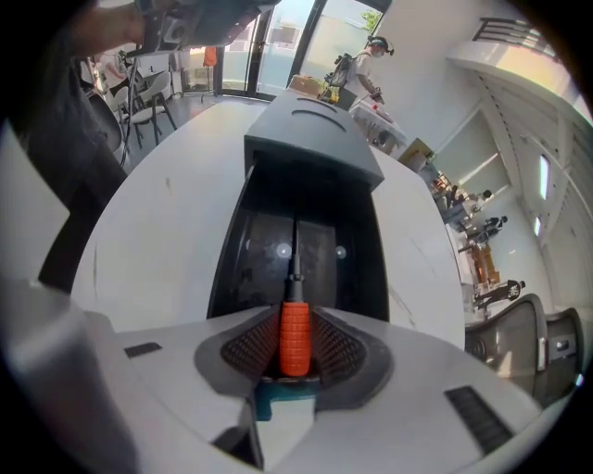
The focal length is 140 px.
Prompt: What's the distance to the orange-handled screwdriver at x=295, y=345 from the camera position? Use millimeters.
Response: 86 mm

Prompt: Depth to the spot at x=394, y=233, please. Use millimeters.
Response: 219 mm

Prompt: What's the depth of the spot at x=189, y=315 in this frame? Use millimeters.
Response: 107 mm

